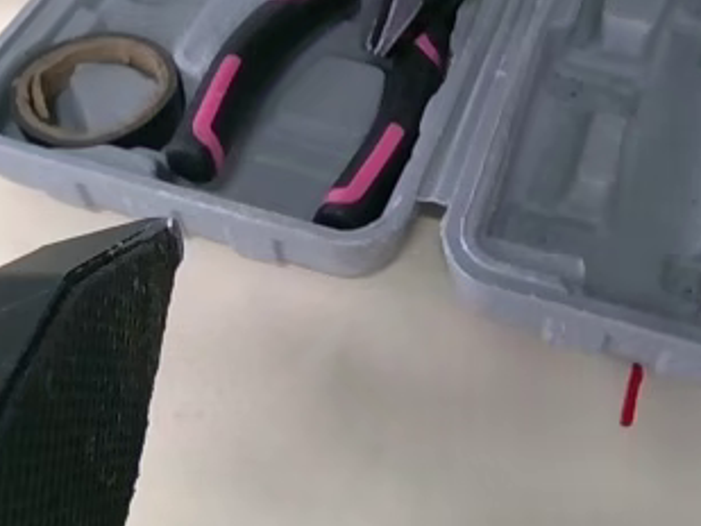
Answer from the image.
Seen from the camera, of the surface at (613,515) and the surface at (277,14) the further one is the surface at (277,14).
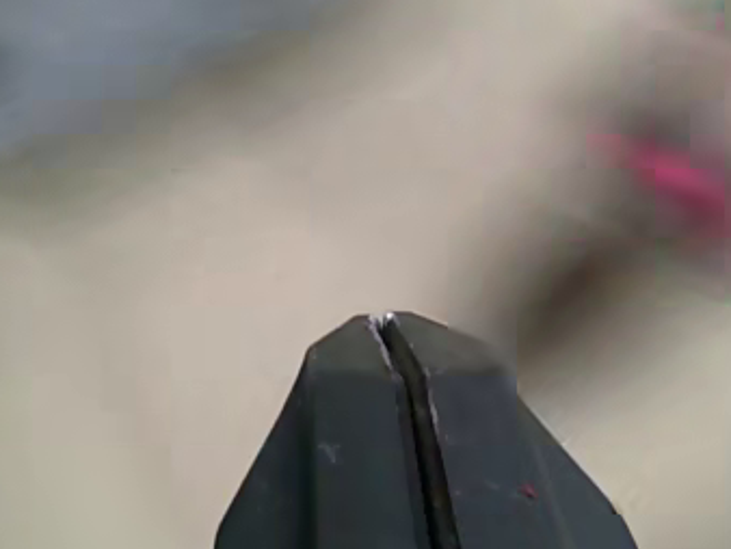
Seen from the camera, of the surface at (617,240) and the surface at (466,485) the further one is the surface at (617,240).
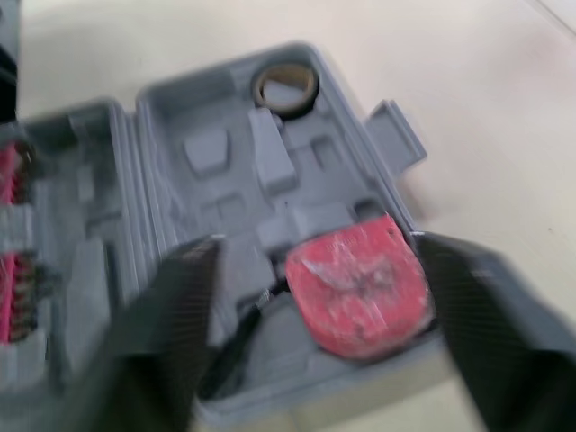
Seen from the camera, of the surface at (311,416) and the surface at (417,209) the further one is the surface at (417,209).
